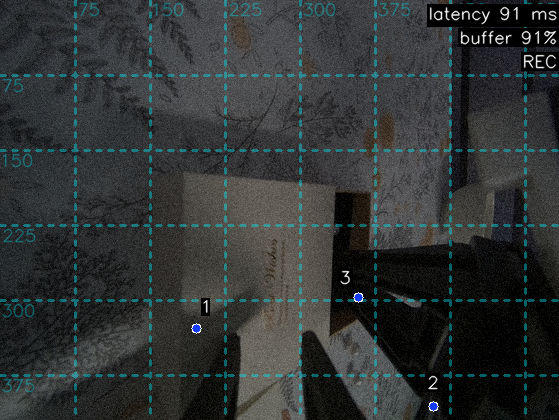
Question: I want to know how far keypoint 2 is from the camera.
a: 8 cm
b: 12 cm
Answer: b: 12 cm

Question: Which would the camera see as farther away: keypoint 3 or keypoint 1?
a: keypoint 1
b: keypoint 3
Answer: b: keypoint 3

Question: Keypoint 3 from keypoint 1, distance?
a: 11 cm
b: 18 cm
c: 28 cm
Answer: a: 11 cm

